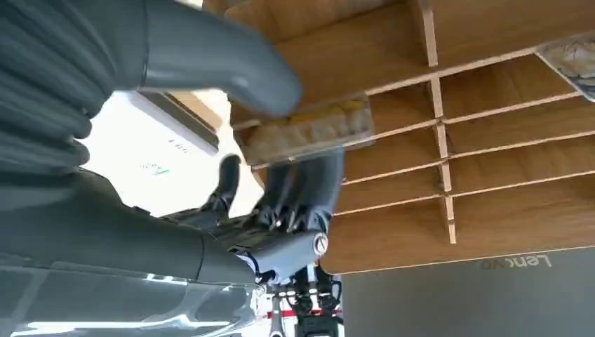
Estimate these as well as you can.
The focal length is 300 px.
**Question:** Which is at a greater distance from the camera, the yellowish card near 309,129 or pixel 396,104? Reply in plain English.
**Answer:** Looks like pixel 396,104.

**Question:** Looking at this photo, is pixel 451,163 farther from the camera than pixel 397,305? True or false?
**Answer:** False

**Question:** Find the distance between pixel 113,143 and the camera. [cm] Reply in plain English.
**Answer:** Somewhere near 25.8 centimeters.

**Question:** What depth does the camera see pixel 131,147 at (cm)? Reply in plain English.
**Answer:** About 26.4 centimeters.

